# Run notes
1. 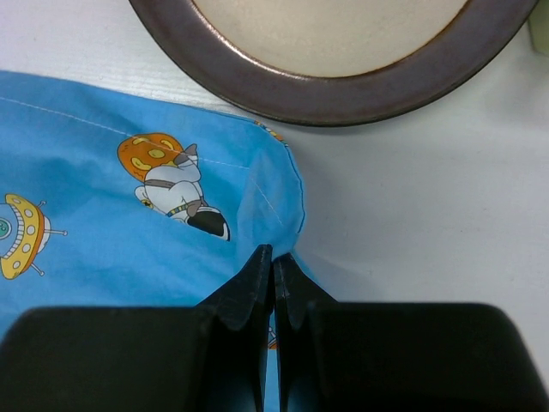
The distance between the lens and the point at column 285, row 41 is 0.193 metres.
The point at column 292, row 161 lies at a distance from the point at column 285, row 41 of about 0.070 metres.
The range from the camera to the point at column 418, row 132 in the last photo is 0.203 metres.
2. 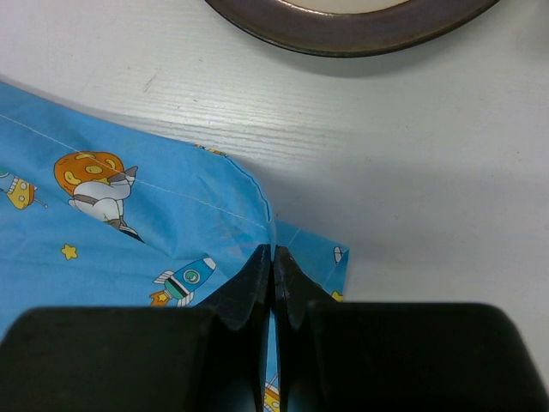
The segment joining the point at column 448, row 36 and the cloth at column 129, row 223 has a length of 0.227 metres.
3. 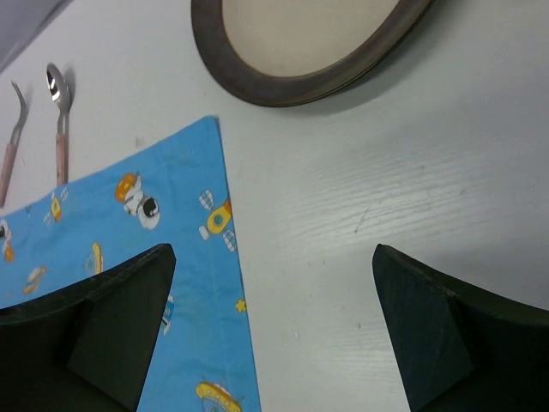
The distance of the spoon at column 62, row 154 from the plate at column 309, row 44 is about 0.381 metres.
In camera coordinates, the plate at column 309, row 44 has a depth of 0.277 metres.
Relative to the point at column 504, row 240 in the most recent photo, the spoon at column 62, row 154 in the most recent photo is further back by 0.268 metres.
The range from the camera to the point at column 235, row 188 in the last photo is 0.310 metres.
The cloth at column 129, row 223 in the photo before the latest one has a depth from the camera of 0.216 metres.
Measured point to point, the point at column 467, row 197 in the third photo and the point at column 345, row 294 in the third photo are 0.106 metres apart.
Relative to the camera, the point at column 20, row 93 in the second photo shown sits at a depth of 0.222 metres.
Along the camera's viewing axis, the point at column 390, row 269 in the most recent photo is 0.125 metres out.
